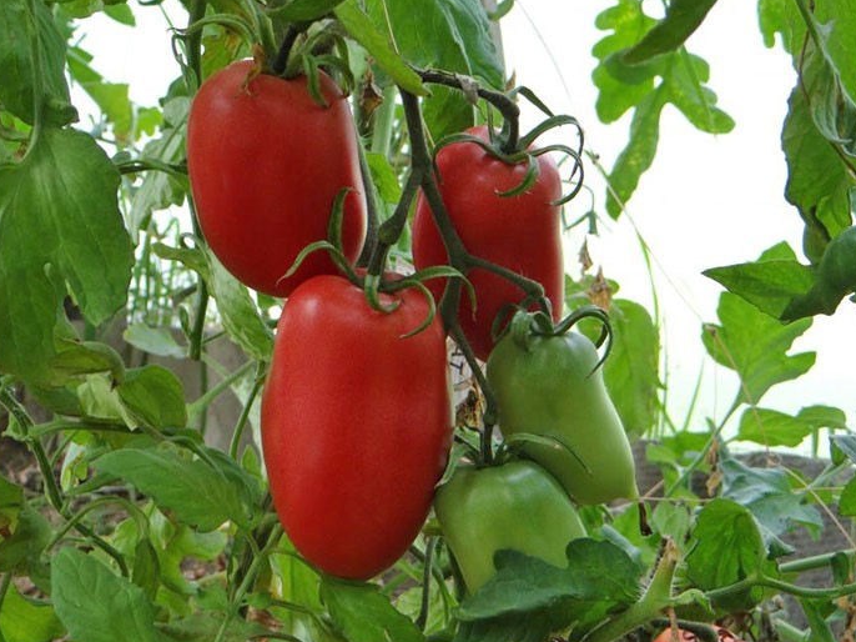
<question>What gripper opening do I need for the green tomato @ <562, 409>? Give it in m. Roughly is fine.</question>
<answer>About 0.03 m.</answer>
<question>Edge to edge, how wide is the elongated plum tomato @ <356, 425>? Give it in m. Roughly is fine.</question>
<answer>About 0.06 m.</answer>
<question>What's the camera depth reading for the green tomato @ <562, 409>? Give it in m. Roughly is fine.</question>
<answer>About 0.56 m.</answer>
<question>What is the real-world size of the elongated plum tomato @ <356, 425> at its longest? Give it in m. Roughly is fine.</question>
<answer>About 0.09 m.</answer>
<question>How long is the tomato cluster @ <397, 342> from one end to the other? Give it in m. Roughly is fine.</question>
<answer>About 0.18 m.</answer>
